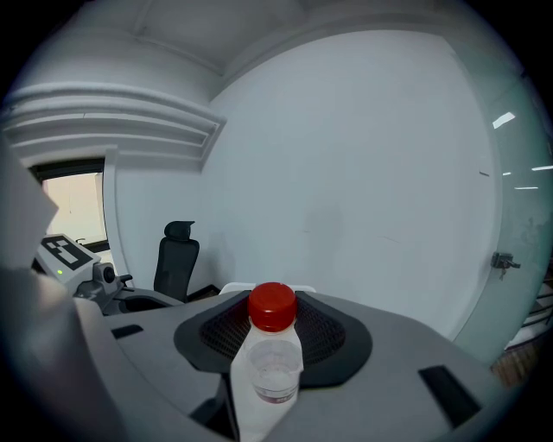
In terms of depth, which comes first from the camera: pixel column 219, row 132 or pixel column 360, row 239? pixel column 360, row 239
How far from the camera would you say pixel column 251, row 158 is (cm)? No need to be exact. 91 cm
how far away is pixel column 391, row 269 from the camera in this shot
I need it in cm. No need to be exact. 53 cm
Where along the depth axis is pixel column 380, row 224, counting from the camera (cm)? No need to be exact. 55 cm
